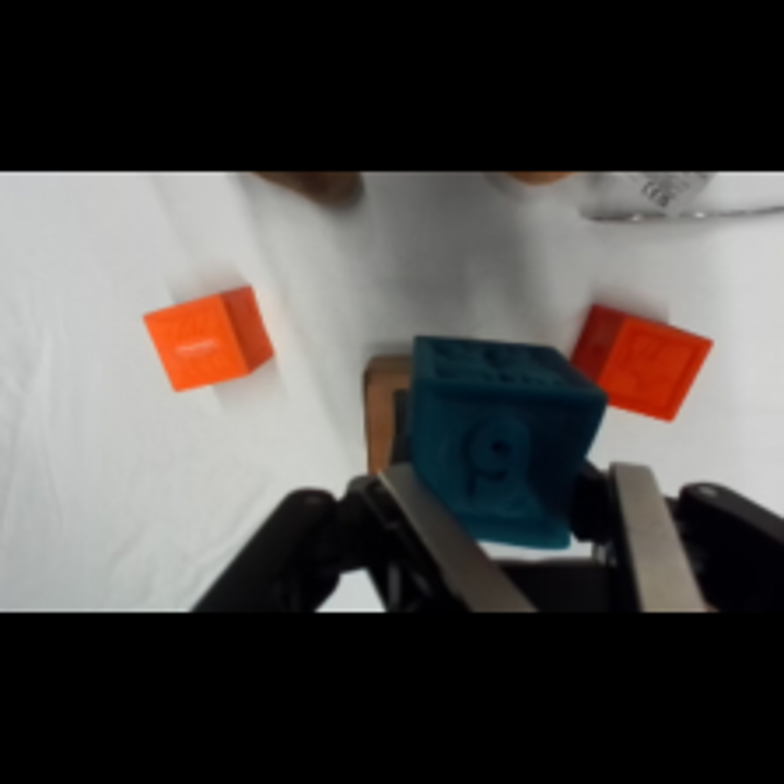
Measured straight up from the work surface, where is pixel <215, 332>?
1.9 inches
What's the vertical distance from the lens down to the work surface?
12.1 inches
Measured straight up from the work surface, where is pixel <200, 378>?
2.0 inches
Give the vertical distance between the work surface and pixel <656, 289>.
0.0 inches
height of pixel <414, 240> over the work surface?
0.0 inches
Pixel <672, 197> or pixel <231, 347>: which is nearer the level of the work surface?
pixel <231, 347>
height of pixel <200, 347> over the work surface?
2.0 inches
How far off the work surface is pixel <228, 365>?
2.0 inches
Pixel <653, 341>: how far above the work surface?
1.8 inches
